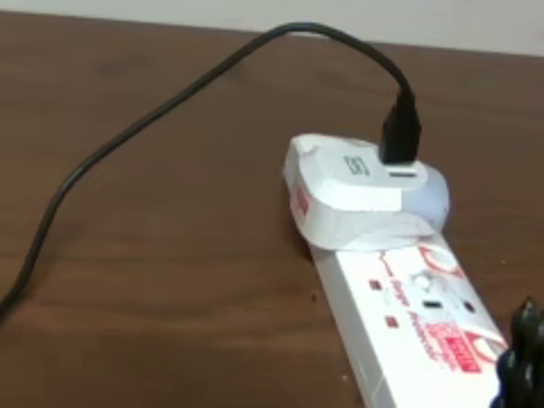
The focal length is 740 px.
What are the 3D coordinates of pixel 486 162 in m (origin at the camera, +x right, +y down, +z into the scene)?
(0.132, -0.028, 0.503)

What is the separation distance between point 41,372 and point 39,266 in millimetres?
66

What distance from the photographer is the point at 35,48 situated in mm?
533

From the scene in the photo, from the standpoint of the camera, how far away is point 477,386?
305 mm

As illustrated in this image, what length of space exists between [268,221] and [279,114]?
0.121 meters

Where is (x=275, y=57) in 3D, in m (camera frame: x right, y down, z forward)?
(0.001, -0.116, 0.586)

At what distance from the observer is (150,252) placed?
37.2 centimetres

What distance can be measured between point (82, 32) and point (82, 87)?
0.091 meters

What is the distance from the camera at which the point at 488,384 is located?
1.007ft

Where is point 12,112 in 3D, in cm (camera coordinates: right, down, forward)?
(-16.8, -5.9, 45.6)

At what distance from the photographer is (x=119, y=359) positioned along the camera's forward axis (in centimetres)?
31.3

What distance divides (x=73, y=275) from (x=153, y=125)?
0.151 m

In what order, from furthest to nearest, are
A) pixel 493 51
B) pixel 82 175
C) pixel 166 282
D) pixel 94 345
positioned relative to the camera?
pixel 493 51 → pixel 82 175 → pixel 166 282 → pixel 94 345

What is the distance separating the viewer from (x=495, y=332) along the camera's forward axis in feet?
1.107

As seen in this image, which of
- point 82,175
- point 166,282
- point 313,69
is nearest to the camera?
point 166,282

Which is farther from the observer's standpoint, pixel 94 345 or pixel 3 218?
pixel 3 218

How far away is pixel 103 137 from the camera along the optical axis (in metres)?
0.451

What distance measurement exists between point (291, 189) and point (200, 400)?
0.128 metres

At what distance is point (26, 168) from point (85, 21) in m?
0.224

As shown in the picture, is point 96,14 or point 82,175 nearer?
point 82,175

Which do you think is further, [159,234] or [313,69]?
[313,69]

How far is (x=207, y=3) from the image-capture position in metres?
0.604

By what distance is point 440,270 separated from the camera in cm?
35.6
